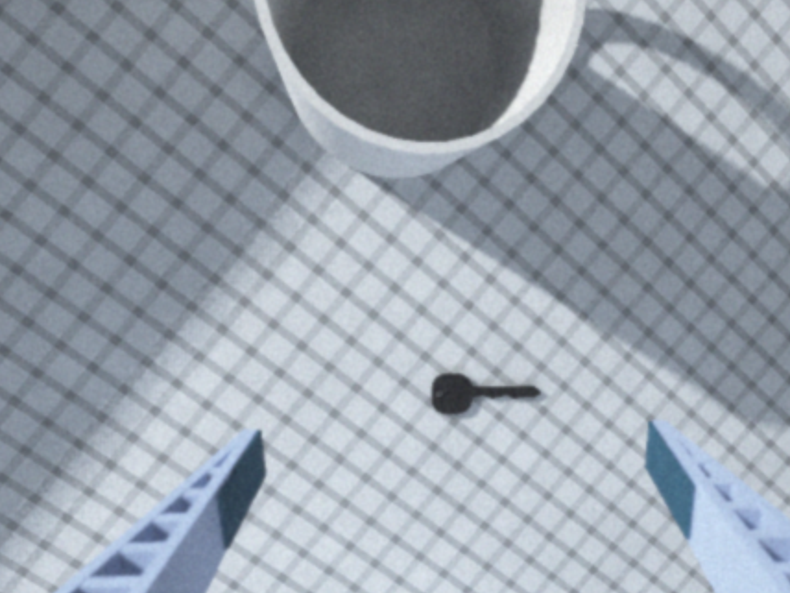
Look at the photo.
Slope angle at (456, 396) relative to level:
0°
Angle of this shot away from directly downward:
8°
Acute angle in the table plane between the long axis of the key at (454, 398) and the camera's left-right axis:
1°
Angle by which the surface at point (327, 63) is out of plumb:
90°
